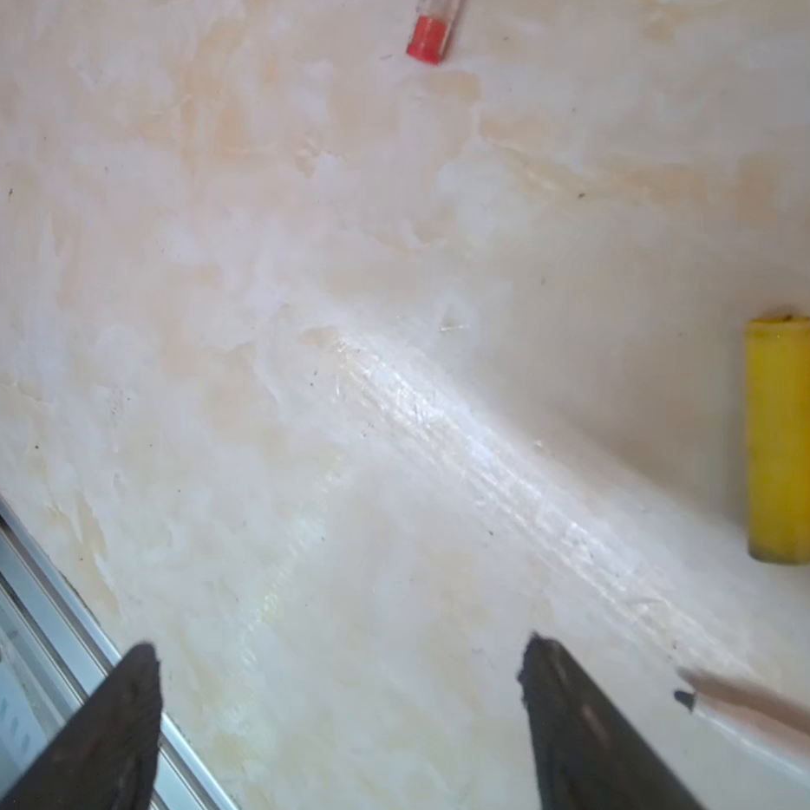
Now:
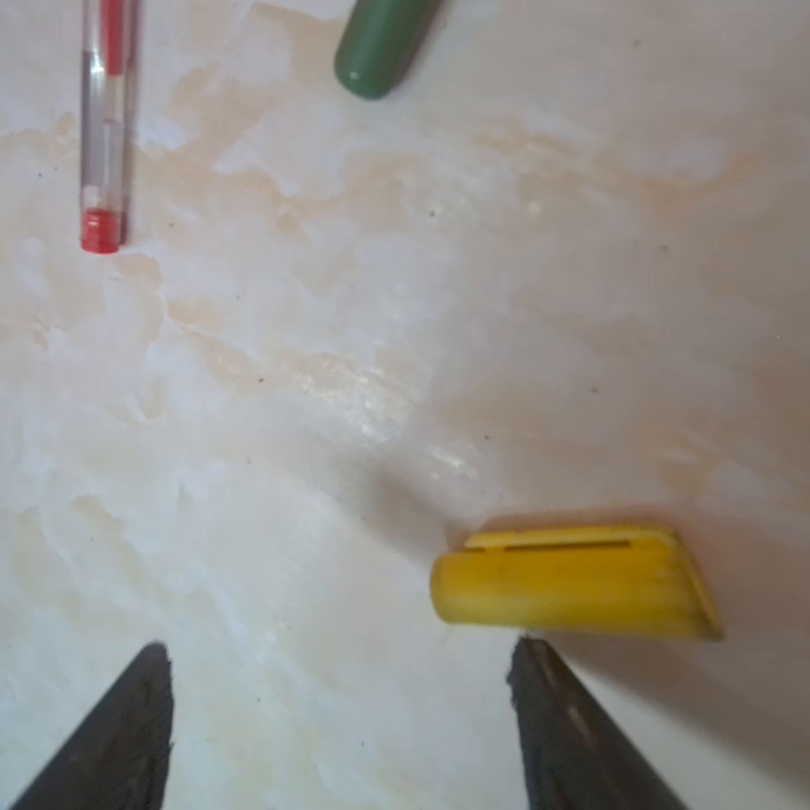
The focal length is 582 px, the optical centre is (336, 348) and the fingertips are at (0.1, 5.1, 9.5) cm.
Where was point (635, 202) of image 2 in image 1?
out of view
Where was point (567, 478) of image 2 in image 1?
out of view
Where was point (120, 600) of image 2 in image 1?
[335, 435]
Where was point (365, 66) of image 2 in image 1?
out of view
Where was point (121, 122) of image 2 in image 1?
out of view
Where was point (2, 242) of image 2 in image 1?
[281, 66]
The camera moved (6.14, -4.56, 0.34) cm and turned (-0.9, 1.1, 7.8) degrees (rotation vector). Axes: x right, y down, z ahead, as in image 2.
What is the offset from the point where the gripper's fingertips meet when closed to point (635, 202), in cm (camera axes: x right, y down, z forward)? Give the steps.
Match in image 1: out of view, so can't triangulate
Depth: about 8.2 cm
Right of the camera: about 4.2 cm
Down from the camera: about -1.9 cm
From the fingertips = (right, down, depth) - fingertips = (4.2, -1.9, 8.2) - (0.1, 5.1, 9.5) = (4.1, -7.0, -1.3) cm
Between the fingers? no
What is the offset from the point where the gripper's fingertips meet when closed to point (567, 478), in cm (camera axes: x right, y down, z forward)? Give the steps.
Match in image 1: out of view, so can't triangulate
Depth: about 9.5 cm
Right of the camera = (x - centre x) * depth / focal length = (567 - 336) * 9.5 / 582 = 3.8 cm
Down from the camera = (y - centre y) * depth / focal length = (478 - 348) * 9.5 / 582 = 2.1 cm
From the fingertips = (right, down, depth) - fingertips = (3.8, 2.1, 9.5) - (0.1, 5.1, 9.5) = (3.7, -3.0, 0.0) cm
Between the fingers? no
